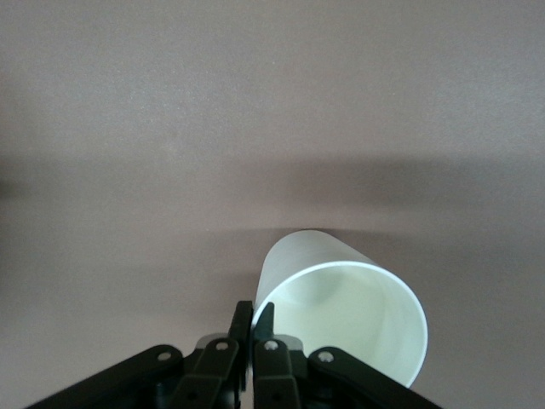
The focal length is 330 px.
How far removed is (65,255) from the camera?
0.23 metres

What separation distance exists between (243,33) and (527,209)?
8.19 inches

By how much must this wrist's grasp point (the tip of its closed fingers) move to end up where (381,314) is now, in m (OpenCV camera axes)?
(0.067, -0.005, 0.011)

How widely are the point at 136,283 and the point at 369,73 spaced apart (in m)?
0.21

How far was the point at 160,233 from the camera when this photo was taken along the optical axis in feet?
0.73

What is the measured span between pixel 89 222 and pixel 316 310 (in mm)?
163

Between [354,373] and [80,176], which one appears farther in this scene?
[80,176]

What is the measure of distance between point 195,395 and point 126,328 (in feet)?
0.58

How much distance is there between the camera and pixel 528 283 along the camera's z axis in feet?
0.71

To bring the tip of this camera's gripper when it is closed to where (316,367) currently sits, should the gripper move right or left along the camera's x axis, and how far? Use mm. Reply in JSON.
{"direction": "right", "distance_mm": 24}

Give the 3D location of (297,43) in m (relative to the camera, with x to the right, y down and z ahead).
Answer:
(0.013, -0.098, 0.195)

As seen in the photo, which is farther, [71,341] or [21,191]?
[71,341]

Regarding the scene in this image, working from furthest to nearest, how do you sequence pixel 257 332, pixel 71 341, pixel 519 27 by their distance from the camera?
pixel 71 341 → pixel 519 27 → pixel 257 332

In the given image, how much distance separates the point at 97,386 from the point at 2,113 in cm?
20.2

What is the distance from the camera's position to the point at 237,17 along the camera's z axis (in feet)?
0.64

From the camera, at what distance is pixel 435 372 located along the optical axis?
23.3 centimetres

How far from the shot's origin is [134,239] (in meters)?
0.22

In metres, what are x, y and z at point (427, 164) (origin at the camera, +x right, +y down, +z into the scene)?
(0.095, -0.028, 0.205)

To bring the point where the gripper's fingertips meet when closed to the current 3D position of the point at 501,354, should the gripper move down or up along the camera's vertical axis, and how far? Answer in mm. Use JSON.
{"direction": "down", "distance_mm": 40}

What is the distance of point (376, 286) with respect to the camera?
18.4cm

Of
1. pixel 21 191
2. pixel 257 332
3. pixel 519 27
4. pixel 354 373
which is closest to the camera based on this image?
pixel 354 373

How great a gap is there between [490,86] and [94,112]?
24.5 cm

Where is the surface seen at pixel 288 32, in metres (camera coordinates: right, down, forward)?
(0.008, -0.104, 0.194)

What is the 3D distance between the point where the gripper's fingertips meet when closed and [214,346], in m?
0.05

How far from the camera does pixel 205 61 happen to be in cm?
19.9

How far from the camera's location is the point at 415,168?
0.21 meters

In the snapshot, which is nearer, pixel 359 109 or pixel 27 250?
pixel 359 109
